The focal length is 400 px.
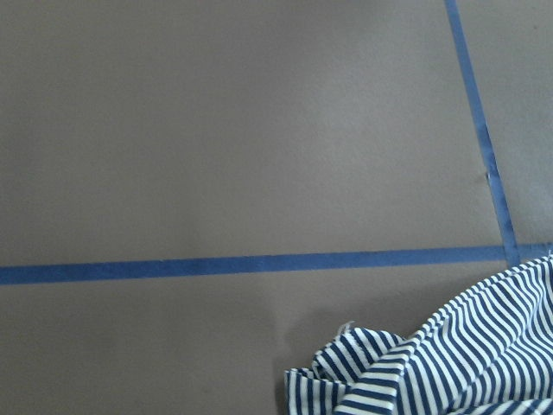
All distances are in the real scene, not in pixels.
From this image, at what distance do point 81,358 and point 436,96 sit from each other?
11.19 inches

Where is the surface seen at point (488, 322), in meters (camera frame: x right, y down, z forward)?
(0.126, 0.067, 0.239)

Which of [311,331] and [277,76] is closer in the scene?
[311,331]

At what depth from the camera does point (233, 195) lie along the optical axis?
24.9 cm

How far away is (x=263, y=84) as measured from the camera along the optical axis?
0.275 metres

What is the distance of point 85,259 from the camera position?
0.740ft

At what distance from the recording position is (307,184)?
25.8 cm

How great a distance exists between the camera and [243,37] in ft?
0.933

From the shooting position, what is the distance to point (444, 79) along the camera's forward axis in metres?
0.299

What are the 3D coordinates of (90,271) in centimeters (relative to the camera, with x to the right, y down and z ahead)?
(-10.4, 3.4, 22.4)

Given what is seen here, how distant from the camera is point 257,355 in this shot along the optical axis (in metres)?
0.223

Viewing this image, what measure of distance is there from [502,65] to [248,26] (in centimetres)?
19.8

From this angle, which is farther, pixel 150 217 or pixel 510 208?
pixel 510 208

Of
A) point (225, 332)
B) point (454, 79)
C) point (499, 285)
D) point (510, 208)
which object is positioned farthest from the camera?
point (454, 79)

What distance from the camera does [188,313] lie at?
0.737 ft

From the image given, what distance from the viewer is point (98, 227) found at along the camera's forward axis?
23.2 cm

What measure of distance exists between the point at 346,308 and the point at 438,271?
6.5 centimetres

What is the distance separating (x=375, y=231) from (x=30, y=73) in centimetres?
24.0

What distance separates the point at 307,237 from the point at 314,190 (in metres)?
0.031

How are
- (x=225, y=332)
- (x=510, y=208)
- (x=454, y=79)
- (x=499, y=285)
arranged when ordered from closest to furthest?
1. (x=225, y=332)
2. (x=499, y=285)
3. (x=510, y=208)
4. (x=454, y=79)

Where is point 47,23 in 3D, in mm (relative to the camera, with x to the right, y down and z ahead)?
(-152, -123, 265)

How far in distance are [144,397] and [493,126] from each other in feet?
0.950

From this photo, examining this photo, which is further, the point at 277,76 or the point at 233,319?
the point at 277,76
